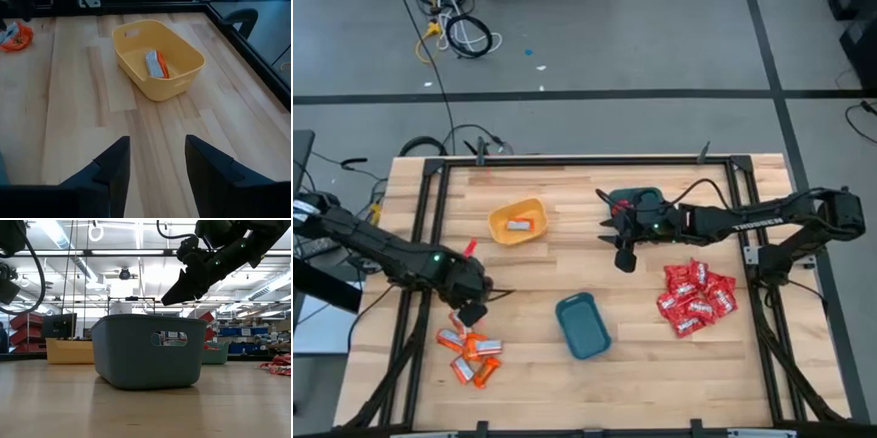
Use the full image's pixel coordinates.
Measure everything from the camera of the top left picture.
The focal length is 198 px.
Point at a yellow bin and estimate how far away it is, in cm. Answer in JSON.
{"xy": [166, 90], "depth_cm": 29.2}
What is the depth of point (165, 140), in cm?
27.7
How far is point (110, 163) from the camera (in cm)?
7.3
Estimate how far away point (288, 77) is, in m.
1.753
